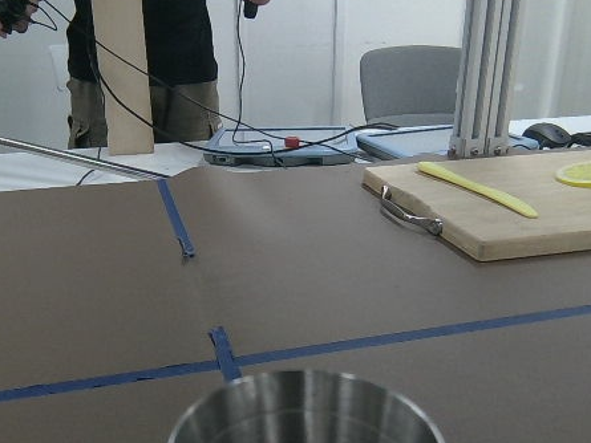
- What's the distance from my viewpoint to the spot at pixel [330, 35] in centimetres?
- 268.1 centimetres
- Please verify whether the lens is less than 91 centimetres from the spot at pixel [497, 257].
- yes
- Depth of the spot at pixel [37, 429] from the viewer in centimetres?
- 28.7 centimetres
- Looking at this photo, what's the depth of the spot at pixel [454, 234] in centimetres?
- 51.0 centimetres
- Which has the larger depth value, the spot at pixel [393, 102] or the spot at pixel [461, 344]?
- the spot at pixel [393, 102]
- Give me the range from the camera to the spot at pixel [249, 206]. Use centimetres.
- 61.4 centimetres
